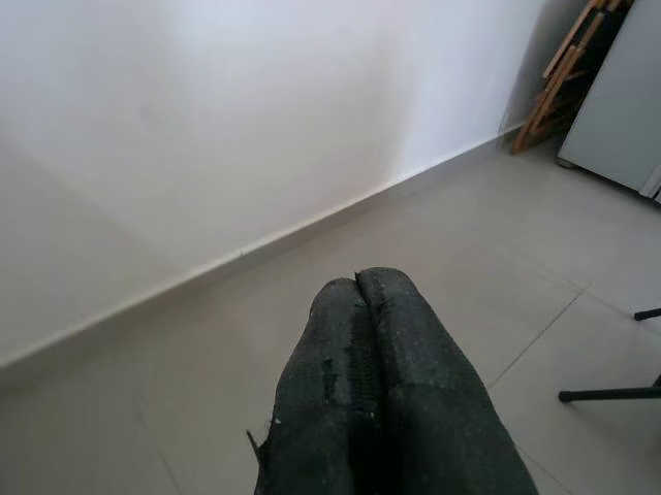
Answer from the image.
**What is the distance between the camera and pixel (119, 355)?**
908 mm from the camera.

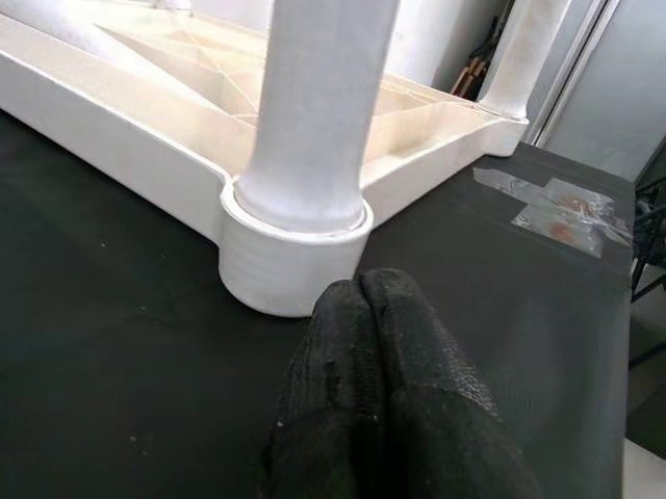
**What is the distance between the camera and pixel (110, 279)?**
161 mm from the camera.

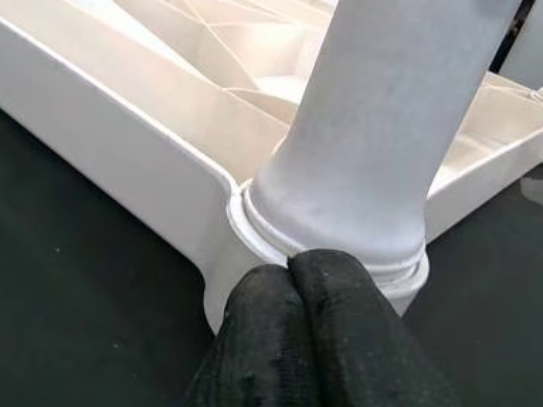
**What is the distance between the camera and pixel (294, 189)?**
133 mm from the camera.

